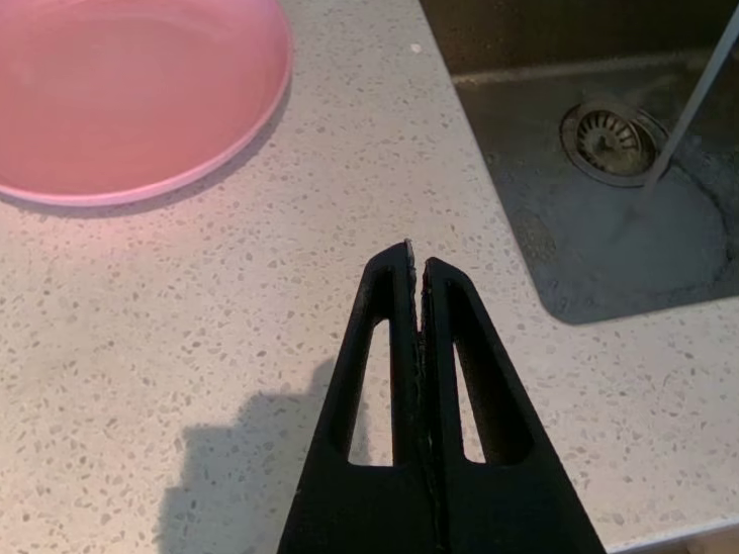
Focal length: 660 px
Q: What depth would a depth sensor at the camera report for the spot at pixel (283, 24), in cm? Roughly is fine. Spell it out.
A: thirty-seven centimetres
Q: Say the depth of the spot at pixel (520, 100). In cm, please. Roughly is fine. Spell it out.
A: seventy-one centimetres
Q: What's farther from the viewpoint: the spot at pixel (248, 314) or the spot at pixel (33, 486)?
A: the spot at pixel (248, 314)
